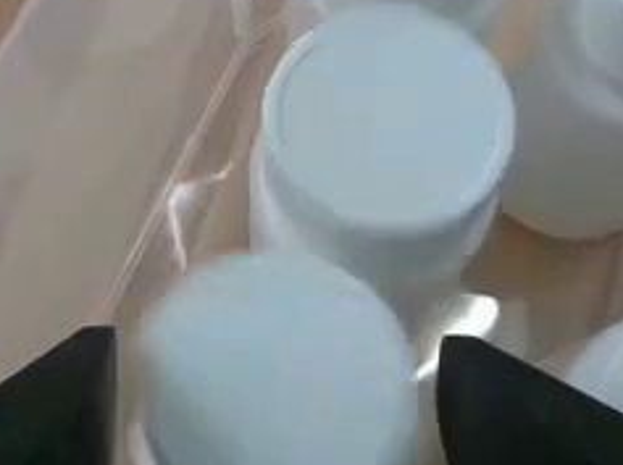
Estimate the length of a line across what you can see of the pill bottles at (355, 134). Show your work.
Real size ≈ 3.8 cm
Opposite edges: (269, 85), (493, 213)
Size in the image = √((493 - 269)² + (213 - 85)²) = 258 px
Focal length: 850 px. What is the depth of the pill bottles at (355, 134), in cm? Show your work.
Depth = focal length × real size / size in the image = 850 × 3.8 / 258 = 12.5 cm
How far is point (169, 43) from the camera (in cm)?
22.1
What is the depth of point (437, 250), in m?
0.126
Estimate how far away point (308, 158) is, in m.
0.123
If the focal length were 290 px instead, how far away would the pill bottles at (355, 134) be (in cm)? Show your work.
Depth = focal length × real size / size in the image = 290 × 3.8 / 258 = 4.3 cm
